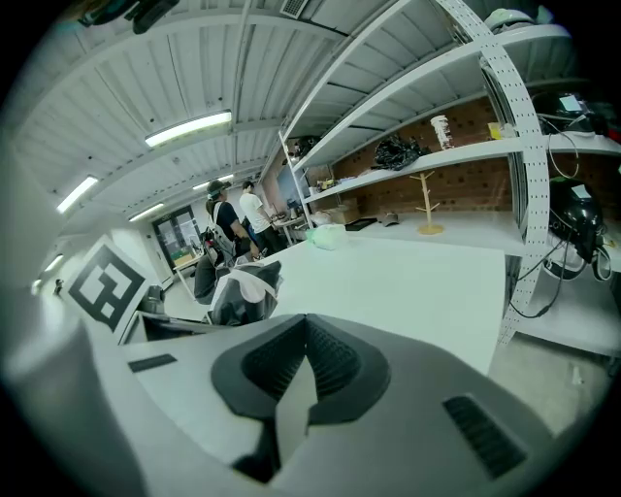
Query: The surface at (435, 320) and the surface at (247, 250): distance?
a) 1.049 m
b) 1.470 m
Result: b
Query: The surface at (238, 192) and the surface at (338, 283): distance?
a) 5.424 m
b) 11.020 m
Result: a
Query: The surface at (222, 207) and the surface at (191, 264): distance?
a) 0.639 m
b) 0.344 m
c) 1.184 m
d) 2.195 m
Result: d
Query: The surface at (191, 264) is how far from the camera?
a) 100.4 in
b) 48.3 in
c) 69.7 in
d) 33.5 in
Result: a
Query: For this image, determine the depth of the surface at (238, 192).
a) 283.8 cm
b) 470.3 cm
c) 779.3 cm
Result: b
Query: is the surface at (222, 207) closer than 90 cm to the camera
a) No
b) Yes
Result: a
